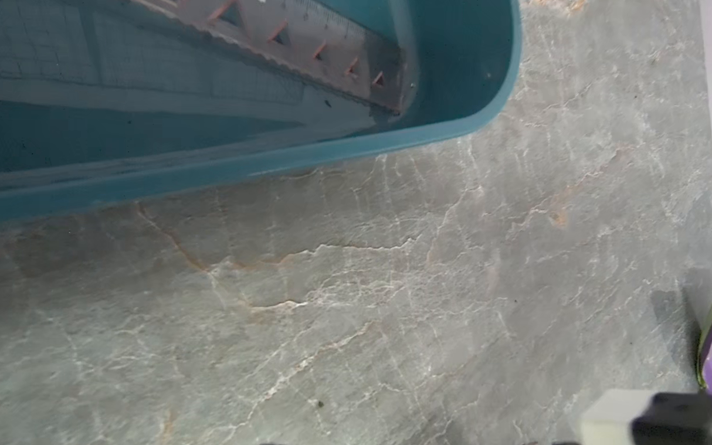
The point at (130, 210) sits sixteen centimetres from the camera.
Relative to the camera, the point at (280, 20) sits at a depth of nineteen centimetres.
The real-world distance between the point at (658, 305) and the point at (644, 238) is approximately six centimetres.
